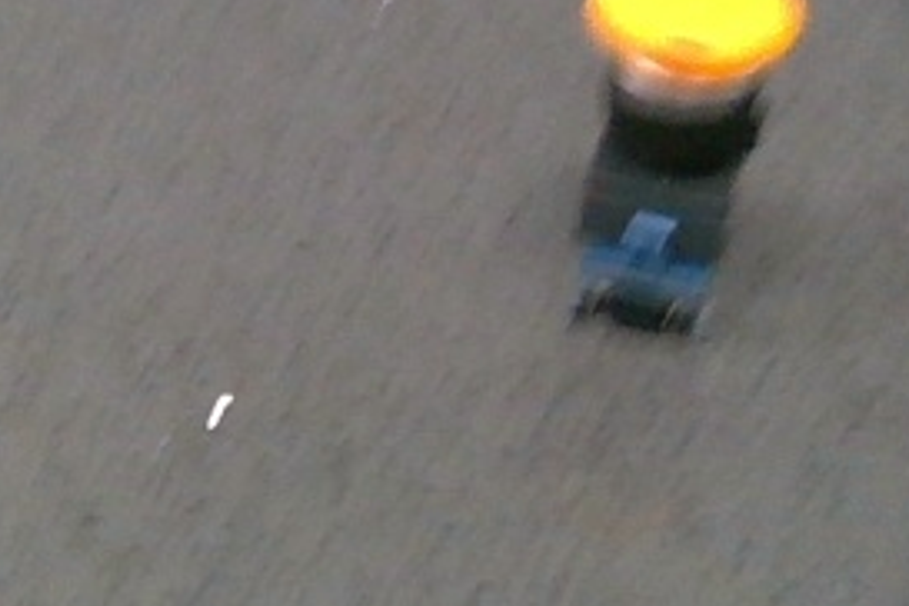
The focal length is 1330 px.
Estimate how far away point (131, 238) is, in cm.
31.0
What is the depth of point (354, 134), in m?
0.337
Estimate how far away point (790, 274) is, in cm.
29.3
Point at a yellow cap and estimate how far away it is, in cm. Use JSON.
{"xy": [697, 8], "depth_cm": 24.0}
